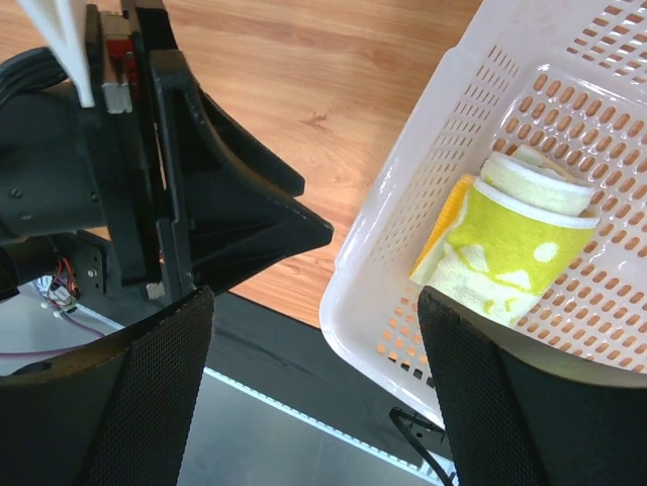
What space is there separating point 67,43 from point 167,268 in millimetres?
81

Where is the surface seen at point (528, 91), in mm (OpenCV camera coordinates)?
(146, -105, 271)

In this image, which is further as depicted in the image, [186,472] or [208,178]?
[186,472]

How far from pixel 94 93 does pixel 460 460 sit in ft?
0.474

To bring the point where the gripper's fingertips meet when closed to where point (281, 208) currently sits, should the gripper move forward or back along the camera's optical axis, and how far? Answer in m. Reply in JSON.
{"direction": "forward", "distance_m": 0.025}

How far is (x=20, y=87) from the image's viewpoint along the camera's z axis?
0.426 ft

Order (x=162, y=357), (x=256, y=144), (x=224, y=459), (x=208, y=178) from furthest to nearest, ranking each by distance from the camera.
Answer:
1. (x=224, y=459)
2. (x=256, y=144)
3. (x=208, y=178)
4. (x=162, y=357)

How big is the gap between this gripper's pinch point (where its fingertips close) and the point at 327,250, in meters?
0.227

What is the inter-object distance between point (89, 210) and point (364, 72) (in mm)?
238

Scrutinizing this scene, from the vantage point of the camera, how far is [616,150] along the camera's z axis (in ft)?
0.869

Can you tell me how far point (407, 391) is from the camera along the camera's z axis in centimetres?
26.7

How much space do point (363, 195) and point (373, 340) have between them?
0.125 metres

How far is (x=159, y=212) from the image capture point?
0.141m

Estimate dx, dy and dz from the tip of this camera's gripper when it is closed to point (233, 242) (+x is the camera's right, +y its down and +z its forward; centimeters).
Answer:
(-3.6, -2.0, 2.1)

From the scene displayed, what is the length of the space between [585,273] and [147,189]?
309mm

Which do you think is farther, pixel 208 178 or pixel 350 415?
pixel 350 415

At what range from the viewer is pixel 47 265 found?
0.500m

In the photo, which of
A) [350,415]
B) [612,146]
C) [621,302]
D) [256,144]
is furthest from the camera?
[350,415]

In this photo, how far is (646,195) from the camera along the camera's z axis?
10.39 inches

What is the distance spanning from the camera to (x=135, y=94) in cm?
12.3

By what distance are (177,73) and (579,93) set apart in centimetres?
26.8

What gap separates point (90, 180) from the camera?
136 mm

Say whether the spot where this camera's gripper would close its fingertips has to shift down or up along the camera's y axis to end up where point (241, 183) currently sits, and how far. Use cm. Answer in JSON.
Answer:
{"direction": "up", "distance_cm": 4.3}

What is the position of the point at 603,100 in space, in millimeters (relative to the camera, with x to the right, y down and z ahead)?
(189, -93, 257)

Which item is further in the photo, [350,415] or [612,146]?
[350,415]

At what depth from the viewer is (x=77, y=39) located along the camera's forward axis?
0.333 ft

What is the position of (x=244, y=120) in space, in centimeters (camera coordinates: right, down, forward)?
(-6.9, -11.1, 36.1)
